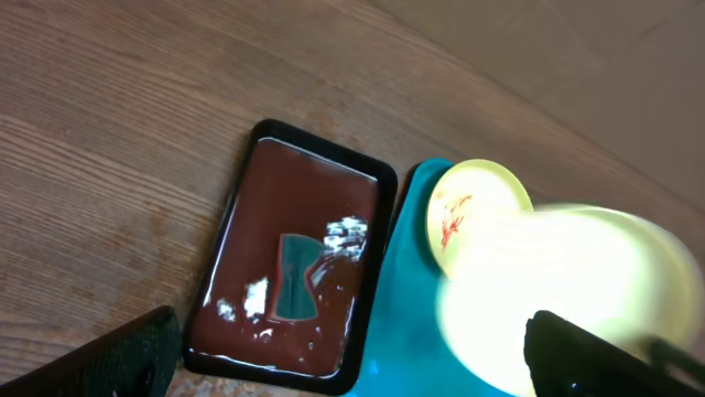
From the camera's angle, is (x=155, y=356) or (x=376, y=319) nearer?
(x=155, y=356)

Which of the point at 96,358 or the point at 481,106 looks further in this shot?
the point at 481,106

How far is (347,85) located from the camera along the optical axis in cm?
49.9

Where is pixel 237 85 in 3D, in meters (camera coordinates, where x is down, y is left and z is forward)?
(-0.140, 0.144, 0.438)

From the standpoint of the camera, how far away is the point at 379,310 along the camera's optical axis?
17.67 inches

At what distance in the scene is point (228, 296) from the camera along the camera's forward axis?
1.258ft

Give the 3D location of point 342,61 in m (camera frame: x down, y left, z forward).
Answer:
(-0.195, 0.018, 0.503)

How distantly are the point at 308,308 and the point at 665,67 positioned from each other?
1.937 feet

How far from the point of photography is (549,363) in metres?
0.09

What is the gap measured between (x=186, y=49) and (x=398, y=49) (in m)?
0.30

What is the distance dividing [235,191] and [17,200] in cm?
19.6

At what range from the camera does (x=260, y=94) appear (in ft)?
1.47

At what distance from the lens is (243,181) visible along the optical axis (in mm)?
413

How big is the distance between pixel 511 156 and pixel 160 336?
604 millimetres

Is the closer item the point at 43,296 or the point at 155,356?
the point at 155,356

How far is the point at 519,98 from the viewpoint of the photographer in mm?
630

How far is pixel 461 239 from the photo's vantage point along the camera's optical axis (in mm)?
513

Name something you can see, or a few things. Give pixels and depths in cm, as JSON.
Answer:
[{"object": "teal sponge", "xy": [295, 289], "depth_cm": 41.2}]
